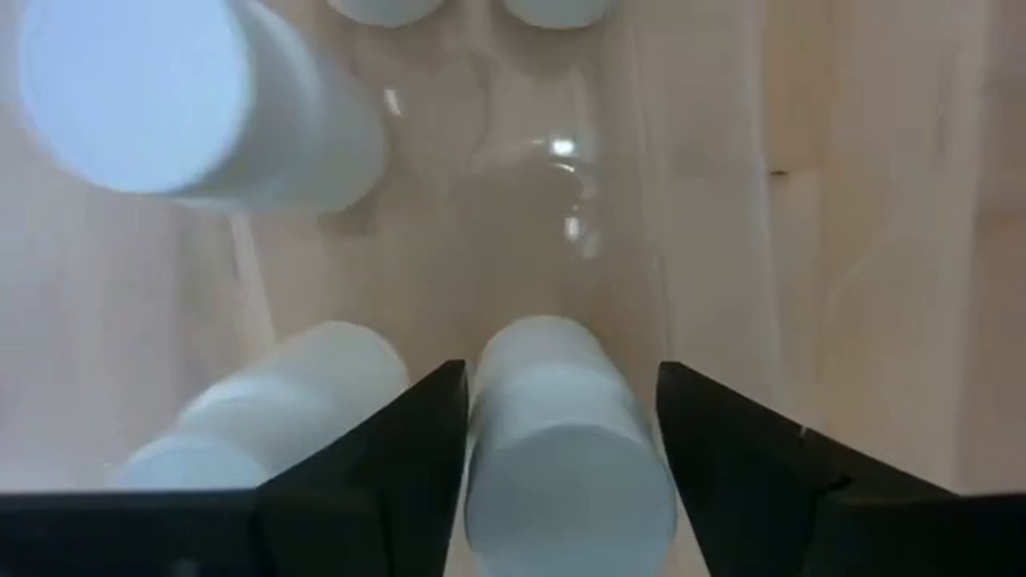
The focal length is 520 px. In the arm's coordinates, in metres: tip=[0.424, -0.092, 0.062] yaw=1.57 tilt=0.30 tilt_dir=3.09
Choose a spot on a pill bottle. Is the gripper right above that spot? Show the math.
Pill bottle: at (561, 483)
Spot straight below the gripper: (565, 384)
Offset right in the image: about -0.002 m
Offset up in the image: about -0.013 m
Image right, in the arm's axes = (cos(yaw), sin(yaw)) = (cos(1.57), sin(1.57)) = (0.001, 1.000)
Image up, in the arm's axes = (-sin(yaw), cos(yaw)) = (-1.000, 0.001)
Move = offset right * image right + offset up * image up = -0.002 * (0.001, 1.000) + (-0.013) * (-1.000, 0.001) = (0.013, -0.002) m
New position = tip + move = (0.424, -0.092) + (0.013, -0.002) = (0.437, -0.094) m
Distance to move = sqrt(0.013^2 + (-0.002)^2) = 0.013 m
Lined up (within 0.02 m)? 0.013 < 0.02, so yes
